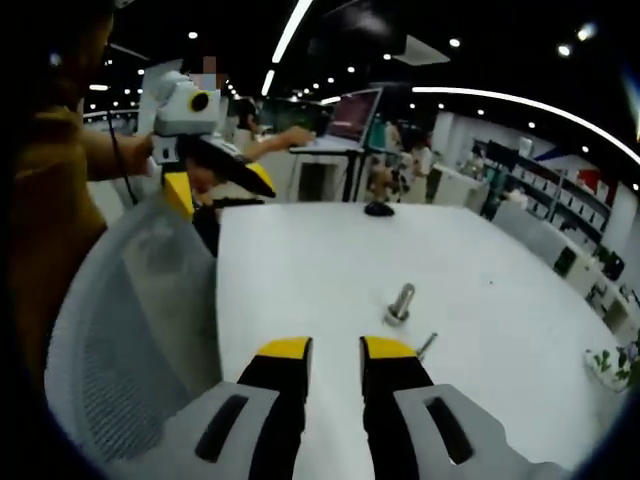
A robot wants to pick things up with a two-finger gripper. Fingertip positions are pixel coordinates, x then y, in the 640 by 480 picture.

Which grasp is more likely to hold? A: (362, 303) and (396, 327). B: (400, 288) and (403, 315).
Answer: B

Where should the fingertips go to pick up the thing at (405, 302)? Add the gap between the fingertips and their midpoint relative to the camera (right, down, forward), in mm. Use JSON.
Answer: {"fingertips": [[385, 304], [419, 301]], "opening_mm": 59, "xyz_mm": [110, 85, 286]}

